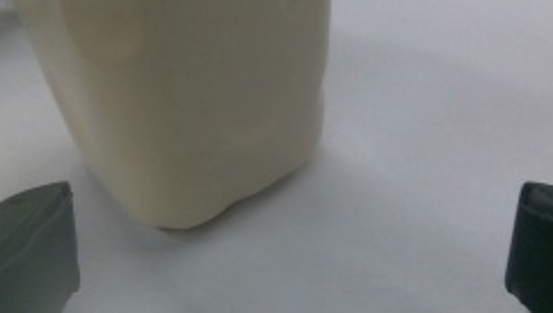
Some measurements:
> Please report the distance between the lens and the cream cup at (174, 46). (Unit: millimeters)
121 millimeters.
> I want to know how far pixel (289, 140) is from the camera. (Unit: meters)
0.17 meters.
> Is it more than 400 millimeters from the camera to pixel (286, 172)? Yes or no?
No.
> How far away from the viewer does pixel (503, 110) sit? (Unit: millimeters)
216 millimeters.
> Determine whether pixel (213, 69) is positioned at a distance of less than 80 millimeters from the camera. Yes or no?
No.
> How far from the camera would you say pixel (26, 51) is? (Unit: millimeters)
267 millimeters.
